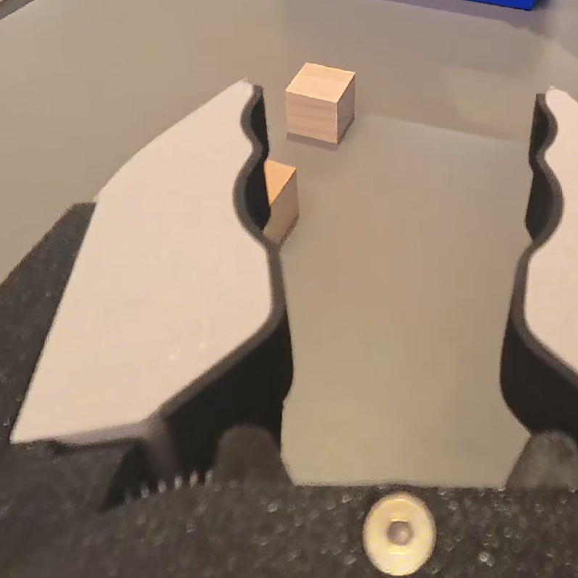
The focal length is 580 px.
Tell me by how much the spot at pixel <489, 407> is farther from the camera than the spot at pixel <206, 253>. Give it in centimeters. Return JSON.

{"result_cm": 21.1}

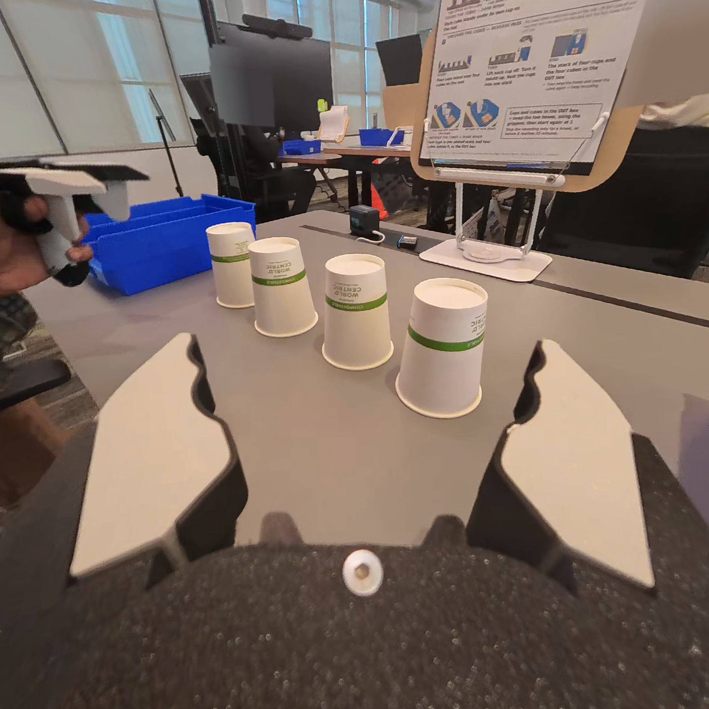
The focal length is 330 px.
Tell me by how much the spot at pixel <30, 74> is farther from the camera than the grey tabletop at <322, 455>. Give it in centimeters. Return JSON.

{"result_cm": 317.7}

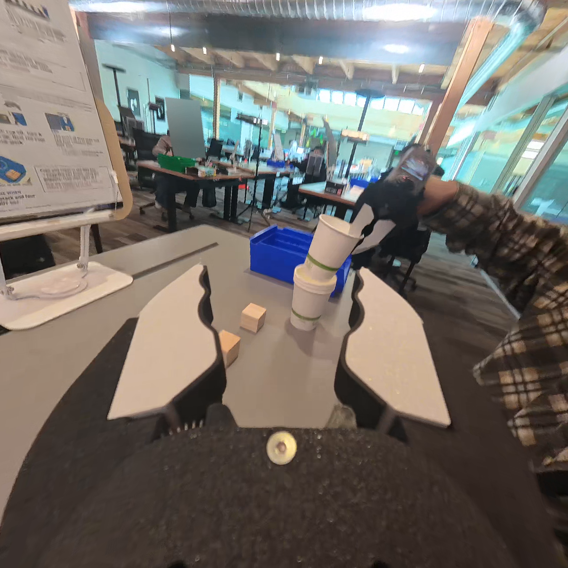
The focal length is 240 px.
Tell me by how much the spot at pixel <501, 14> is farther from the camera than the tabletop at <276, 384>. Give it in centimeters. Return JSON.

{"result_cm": 205.6}

